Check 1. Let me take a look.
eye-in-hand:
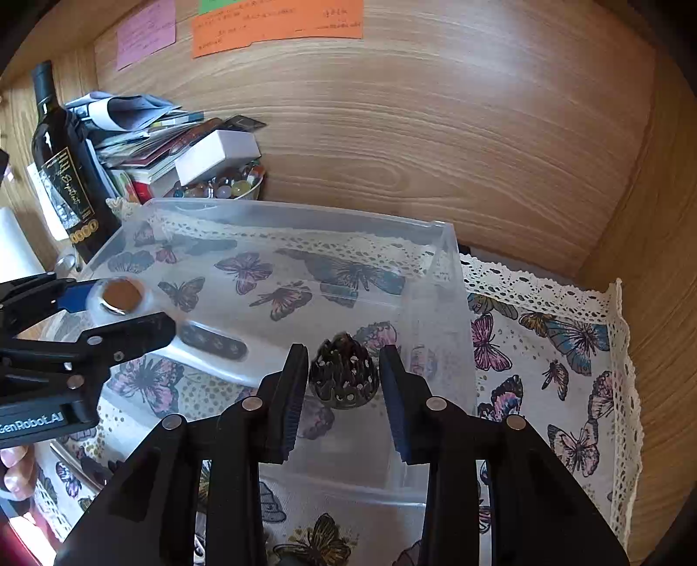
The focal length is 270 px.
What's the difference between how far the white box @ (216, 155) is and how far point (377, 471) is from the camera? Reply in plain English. Around 0.090 metres deeper.
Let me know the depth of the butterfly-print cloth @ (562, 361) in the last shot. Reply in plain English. Depth: 0.173 metres.
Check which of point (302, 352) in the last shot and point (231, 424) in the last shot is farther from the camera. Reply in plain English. The farther one is point (302, 352) in the last shot.
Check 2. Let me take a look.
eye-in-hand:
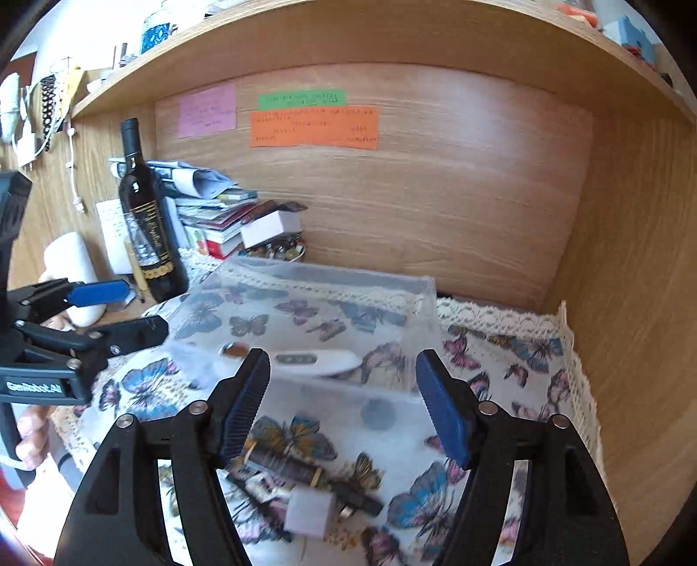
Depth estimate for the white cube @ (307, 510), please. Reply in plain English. Its depth is about 0.132 metres.
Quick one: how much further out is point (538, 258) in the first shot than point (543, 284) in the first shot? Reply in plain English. by 0.059 metres
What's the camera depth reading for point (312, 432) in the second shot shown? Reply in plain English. Point (312, 432) in the second shot shown sits about 0.214 metres away.
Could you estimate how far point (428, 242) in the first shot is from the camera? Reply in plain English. 0.184 metres from the camera.
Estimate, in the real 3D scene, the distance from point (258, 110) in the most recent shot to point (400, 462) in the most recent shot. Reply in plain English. Somewhere around 0.491 metres.
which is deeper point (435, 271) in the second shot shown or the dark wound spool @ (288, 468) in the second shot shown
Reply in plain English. Point (435, 271) in the second shot shown is deeper.
